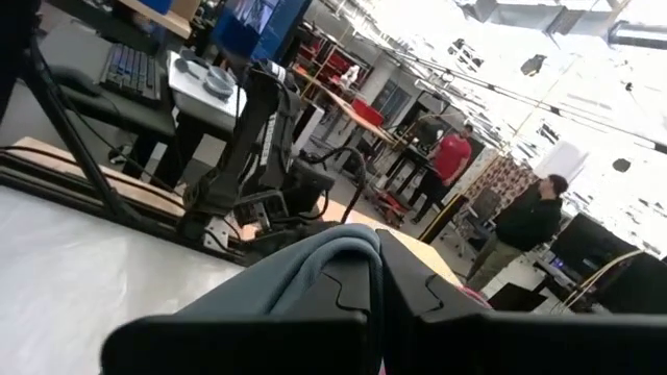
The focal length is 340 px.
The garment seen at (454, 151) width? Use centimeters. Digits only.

36.5

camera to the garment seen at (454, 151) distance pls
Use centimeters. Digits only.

438.3

